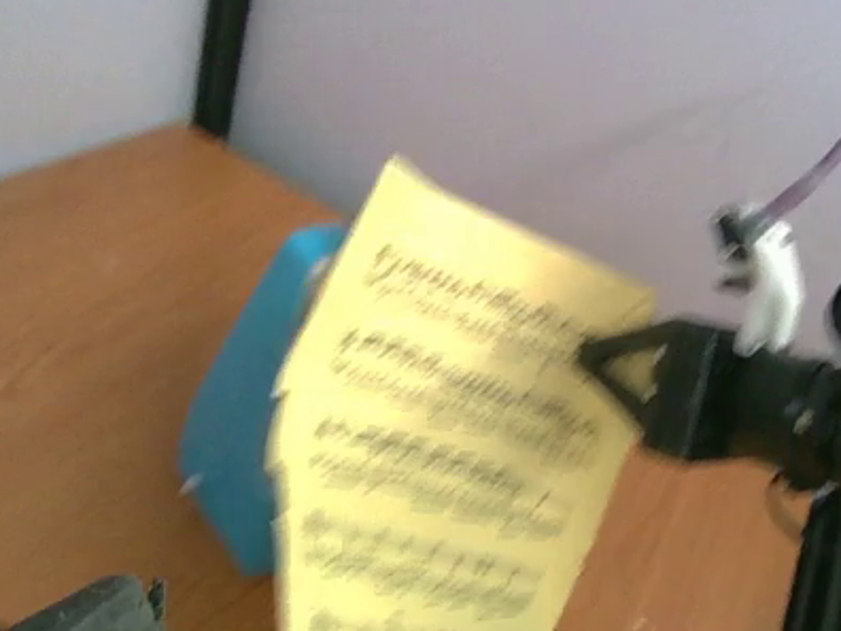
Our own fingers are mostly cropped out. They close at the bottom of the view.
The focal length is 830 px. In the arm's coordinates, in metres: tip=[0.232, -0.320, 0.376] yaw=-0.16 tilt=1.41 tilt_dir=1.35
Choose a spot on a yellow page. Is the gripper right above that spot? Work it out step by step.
Yellow page: pixel (453, 491)
Where the gripper would land: below the image
Gap right in the image: about 0.034 m
Gap up in the image: about 0.251 m
Image right, in the arm's axes = (cos(yaw), sin(yaw)) = (cos(-0.16), sin(-0.16)) = (0.987, -0.159)
Image up, in the arm's axes = (-sin(yaw), cos(yaw)) = (0.159, 0.987)
Move = gap right * image right + gap up * image up = 0.034 * (0.987, -0.159) + 0.251 * (0.159, 0.987) = (0.073, 0.242) m
Target = tip + move = (0.232, -0.320) + (0.073, 0.242) = (0.305, -0.078) m
Length of the move = sqrt(0.073^2 + 0.242^2) = 0.253 m
Lined up (within 0.02 m)? 0.253 >= 0.02, so no
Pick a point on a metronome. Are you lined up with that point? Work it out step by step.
Metronome: pixel (247, 425)
Where the gripper would land: below the image
Gap right in the image: about -0.082 m
Gap up in the image: about 0.289 m
Image right, in the arm's axes = (cos(yaw), sin(yaw)) = (cos(-0.16), sin(-0.16)) = (0.987, -0.159)
Image up, in the arm's axes = (-sin(yaw), cos(yaw)) = (0.159, 0.987)
Move = gap right * image right + gap up * image up = -0.082 * (0.987, -0.159) + 0.289 * (0.159, 0.987) = (-0.035, 0.298) m
Target = tip + move = (0.232, -0.320) + (-0.035, 0.298) = (0.197, -0.022) m
Length of the move = sqrt((-0.035)^2 + 0.298^2) = 0.300 m
Lined up (within 0.02 m)? 0.300 >= 0.02, so no
